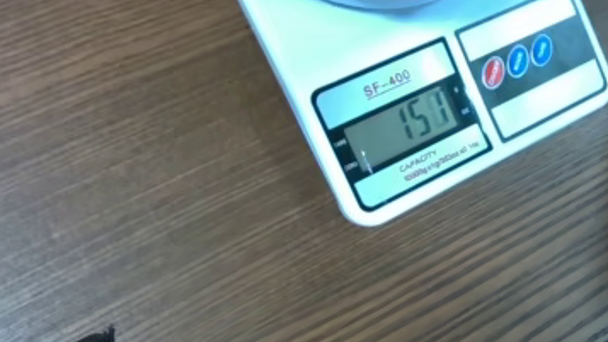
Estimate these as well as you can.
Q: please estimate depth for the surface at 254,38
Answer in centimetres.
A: 25.3 centimetres.
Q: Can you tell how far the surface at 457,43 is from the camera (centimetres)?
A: 24.1 centimetres.
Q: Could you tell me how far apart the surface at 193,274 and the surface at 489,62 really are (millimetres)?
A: 158 millimetres.
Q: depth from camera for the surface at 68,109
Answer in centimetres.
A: 24.0 centimetres.
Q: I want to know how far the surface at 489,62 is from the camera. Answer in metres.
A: 0.243 metres.
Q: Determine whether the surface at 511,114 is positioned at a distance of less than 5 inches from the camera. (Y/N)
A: N.
